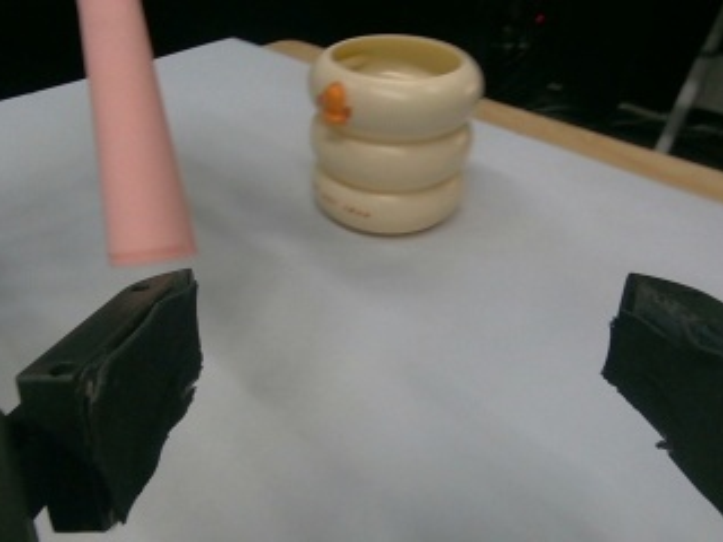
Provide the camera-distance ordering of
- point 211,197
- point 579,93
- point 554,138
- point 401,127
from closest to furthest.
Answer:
point 401,127 < point 211,197 < point 554,138 < point 579,93

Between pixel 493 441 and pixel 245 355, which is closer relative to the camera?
pixel 493 441

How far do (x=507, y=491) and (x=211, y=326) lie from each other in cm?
16.0

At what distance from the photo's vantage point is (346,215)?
30.7cm

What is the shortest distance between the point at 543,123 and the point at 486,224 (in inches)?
9.05

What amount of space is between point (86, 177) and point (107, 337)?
0.351 m

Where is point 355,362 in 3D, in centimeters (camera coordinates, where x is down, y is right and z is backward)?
(4.5, -0.3, -24.0)

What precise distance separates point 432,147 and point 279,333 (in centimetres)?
13.3

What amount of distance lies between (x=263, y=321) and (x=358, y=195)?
0.095m

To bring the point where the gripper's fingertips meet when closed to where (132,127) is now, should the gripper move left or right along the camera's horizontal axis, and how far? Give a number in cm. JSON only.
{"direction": "left", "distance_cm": 8.4}

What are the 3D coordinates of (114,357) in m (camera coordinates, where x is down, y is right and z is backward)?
(0.012, -0.033, -0.064)

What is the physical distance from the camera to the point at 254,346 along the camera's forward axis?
0.245 m

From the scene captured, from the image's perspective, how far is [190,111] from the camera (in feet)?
1.487

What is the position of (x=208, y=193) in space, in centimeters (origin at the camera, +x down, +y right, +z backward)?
(-5.6, -11.0, -35.1)

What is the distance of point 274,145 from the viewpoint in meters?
0.406

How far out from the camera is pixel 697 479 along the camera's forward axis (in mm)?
74

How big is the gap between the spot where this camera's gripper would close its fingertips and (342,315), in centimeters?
15.3

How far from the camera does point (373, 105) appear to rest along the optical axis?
0.836 ft

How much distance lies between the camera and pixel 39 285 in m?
0.274

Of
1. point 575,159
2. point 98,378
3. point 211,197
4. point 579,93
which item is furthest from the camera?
point 579,93

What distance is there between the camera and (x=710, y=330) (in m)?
0.071

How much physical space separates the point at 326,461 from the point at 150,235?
0.370 feet

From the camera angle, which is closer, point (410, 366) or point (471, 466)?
point (471, 466)

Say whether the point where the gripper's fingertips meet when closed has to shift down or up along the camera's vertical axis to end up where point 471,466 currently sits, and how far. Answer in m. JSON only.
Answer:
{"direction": "down", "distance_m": 0.073}

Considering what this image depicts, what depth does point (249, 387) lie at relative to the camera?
227 mm

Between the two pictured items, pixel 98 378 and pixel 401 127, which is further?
pixel 401 127

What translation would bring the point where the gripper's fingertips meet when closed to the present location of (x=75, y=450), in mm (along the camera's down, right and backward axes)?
(16, -43, 52)
